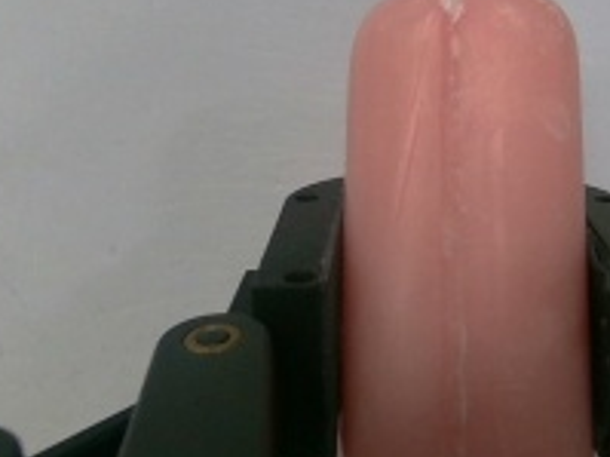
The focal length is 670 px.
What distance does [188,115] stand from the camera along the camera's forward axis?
0.454 ft

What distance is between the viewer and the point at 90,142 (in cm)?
13.9

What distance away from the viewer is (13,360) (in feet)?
0.435

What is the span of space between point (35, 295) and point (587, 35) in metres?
0.121

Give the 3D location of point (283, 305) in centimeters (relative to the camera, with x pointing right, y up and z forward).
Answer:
(-0.2, -0.9, 7.5)

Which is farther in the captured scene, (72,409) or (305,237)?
(72,409)

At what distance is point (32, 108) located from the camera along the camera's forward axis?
5.59 inches

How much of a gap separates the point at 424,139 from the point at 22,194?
0.314 ft

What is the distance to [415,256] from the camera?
6.9 centimetres

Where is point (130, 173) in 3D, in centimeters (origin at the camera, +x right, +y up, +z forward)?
(-3.3, 1.1, 13.7)

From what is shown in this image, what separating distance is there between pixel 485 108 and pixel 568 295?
0.073 feet

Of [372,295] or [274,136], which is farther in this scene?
[274,136]

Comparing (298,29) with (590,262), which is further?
(298,29)

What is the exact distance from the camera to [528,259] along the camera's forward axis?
0.067m

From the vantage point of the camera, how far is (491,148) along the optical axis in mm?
68

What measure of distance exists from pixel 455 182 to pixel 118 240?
3.32 inches

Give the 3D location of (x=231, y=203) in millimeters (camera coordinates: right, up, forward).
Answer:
(-14, 5, 134)

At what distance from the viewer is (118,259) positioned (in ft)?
0.441

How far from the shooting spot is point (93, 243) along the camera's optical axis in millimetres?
135
